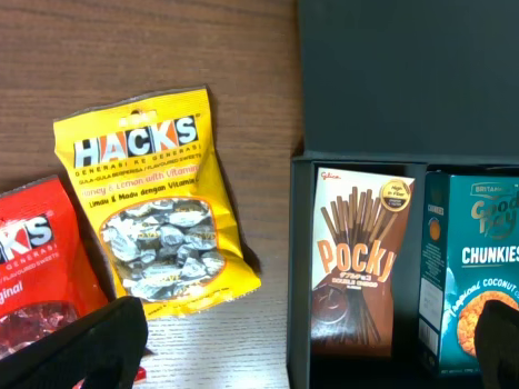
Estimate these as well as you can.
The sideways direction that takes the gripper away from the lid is left.
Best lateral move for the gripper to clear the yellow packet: right.
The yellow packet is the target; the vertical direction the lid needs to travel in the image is down.
